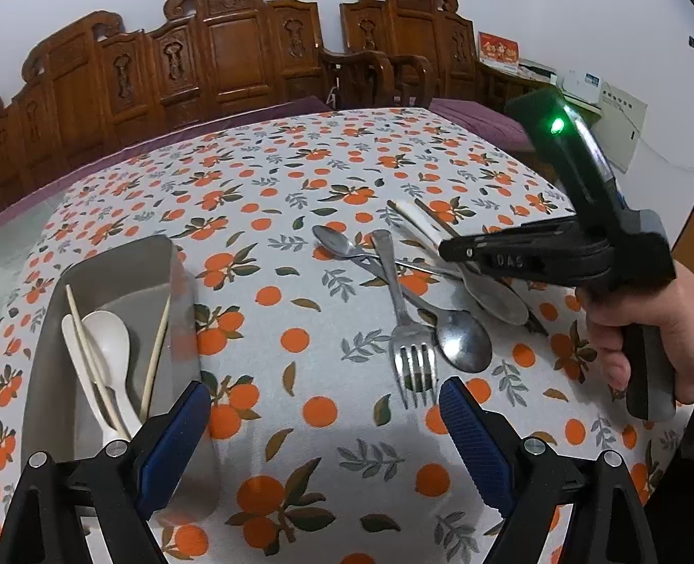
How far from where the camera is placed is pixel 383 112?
0.632m

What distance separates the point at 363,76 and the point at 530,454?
38.00 inches

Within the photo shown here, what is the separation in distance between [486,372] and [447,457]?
7.0cm

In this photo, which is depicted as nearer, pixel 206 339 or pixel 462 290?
pixel 206 339

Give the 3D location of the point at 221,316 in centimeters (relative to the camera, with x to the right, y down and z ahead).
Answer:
(-9.8, 2.7, 23.1)

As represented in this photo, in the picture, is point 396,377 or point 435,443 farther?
point 396,377

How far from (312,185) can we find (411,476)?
330 mm

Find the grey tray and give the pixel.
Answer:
(122, 271)

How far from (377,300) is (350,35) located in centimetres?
133.9

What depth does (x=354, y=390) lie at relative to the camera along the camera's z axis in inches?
7.59

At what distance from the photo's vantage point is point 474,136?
0.553 metres

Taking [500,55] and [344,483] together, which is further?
[500,55]

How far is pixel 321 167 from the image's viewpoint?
1.357 feet

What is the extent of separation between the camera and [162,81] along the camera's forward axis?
882 mm

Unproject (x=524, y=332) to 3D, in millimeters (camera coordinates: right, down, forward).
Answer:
(145, 39, 224)

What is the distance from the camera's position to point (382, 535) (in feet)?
0.420

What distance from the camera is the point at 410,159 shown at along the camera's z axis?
440 mm

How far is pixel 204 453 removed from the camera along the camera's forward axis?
0.139 meters
